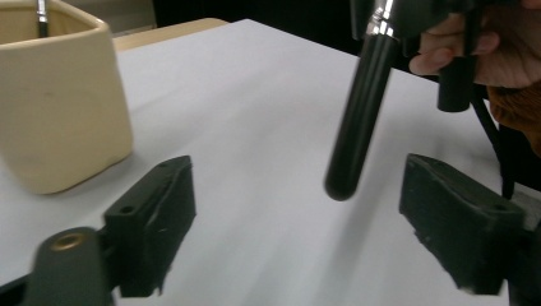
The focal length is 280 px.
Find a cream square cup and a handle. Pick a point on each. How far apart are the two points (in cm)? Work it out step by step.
Cream square cup: pixel (66, 137), depth ~ 18.0 cm
Handle: pixel (382, 47), depth ~ 12.5 cm
Difference in the image plane ~ 18.8 cm
Depth difference = 18.0 - 12.5 = 5.5 cm
Total distance = sqrt(difference in the image plane**2 + depth difference**2) = sqrt(18.8**2 + 5.5**2) = 19.6 cm
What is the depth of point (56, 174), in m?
0.188
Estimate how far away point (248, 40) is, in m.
0.502
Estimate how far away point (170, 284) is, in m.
0.166
